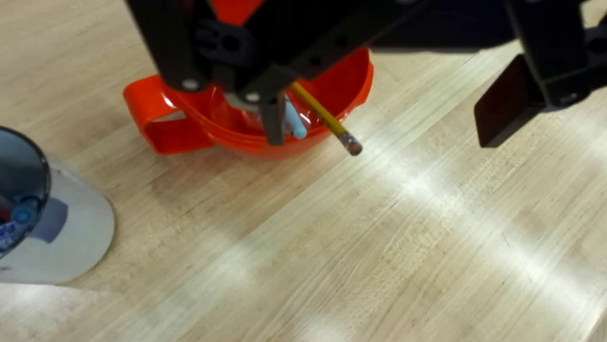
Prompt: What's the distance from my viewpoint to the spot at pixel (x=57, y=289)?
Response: About 236mm.

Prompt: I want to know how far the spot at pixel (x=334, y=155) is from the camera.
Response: About 295mm.

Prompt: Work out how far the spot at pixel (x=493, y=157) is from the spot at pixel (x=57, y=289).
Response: About 352mm.

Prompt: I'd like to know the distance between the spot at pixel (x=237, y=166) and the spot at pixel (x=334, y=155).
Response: About 81mm.

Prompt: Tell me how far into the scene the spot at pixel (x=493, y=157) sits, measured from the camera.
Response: About 304mm.

